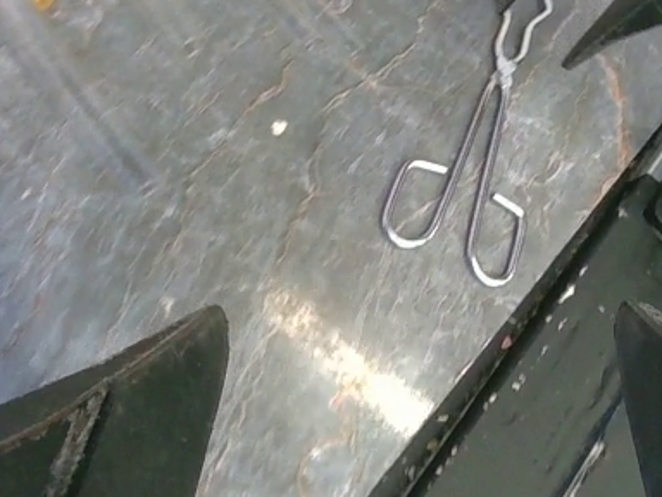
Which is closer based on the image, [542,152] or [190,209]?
[190,209]

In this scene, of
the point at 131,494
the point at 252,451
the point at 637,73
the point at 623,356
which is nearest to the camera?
the point at 131,494

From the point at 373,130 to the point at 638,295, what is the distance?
17.5cm

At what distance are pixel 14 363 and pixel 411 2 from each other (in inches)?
10.25

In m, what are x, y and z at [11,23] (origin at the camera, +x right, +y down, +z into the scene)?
(-0.139, -0.099, 0.316)

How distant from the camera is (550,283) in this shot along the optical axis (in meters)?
0.354

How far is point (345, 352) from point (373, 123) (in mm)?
117

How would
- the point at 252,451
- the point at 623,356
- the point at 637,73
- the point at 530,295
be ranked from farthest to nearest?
the point at 637,73 > the point at 530,295 > the point at 252,451 > the point at 623,356

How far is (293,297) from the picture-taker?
0.320 meters

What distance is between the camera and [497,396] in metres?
0.332

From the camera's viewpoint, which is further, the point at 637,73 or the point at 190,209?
the point at 637,73

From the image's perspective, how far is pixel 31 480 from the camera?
3.27 inches

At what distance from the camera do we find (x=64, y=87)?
1.034ft

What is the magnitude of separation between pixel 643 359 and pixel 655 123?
0.321m

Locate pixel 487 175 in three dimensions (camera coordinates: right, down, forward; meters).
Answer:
(0.084, -0.039, 0.356)

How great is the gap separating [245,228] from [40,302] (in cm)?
8.9

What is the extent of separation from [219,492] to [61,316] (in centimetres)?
9.8

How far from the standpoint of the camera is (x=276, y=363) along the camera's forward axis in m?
0.312

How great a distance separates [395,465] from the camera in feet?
1.033

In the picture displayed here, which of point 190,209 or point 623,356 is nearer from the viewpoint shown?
point 623,356

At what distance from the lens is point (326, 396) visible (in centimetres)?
31.4

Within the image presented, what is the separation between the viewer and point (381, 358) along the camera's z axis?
324mm

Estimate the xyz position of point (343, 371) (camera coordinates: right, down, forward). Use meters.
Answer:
(0.007, 0.057, 0.318)
